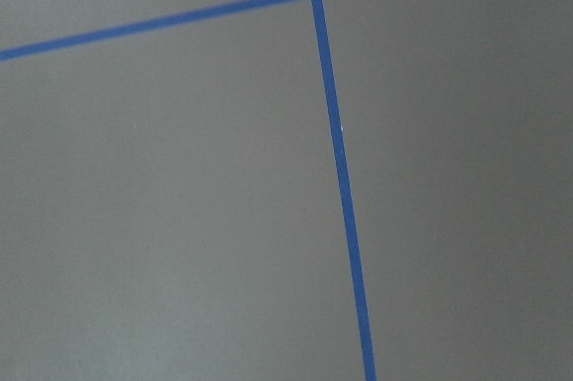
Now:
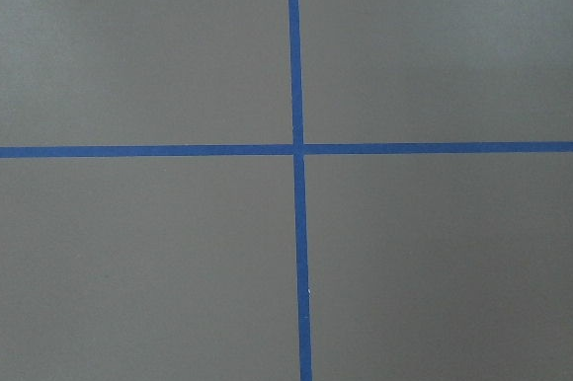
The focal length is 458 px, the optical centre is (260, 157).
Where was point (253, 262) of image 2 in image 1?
[287, 105]
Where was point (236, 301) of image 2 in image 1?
[277, 142]
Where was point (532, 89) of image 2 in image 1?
out of view
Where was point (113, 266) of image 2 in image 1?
[165, 128]
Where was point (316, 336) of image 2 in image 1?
[354, 162]
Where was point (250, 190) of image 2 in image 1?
[274, 39]
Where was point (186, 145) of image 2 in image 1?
[207, 7]
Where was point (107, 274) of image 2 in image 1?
[161, 136]
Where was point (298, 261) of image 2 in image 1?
[329, 98]
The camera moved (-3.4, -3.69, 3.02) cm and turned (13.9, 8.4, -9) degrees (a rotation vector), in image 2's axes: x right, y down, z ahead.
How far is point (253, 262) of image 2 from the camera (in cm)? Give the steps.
Same point in image 1: (287, 105)
Lens distortion: small
With the camera's turn undone = (287, 105) rotated by (-13.9, -8.4, 9) degrees = (219, 216)
Disparity in y = 216 - 262 = -46 px
Pixels from centre = 216 - 157 = 59 px
Depth = (focal length * move down - pixels from centre * move ahead) / disparity = (458 * (-3.69) - 59 * 3.02) / (-46) = (-1690.02 - 178.18) / (-46) = -1868.2 / (-46) = 40.6 cm
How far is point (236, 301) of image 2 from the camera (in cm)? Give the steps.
Same point in image 1: (277, 142)
Lens distortion: small
With the camera's turn undone = (277, 142) rotated by (-13.9, -8.4, 9) degrees = (202, 252)
Disparity in y = 252 - 301 = -49 px
Pixels from centre = 252 - 157 = 95 px
Depth = (focal length * move down - pixels from centre * move ahead) / disparity = (458 * (-3.69) - 95 * 3.02) / (-49) = (-1690.02 - 286.9) / (-49) = -1976.92 / (-49) = 40.3 cm
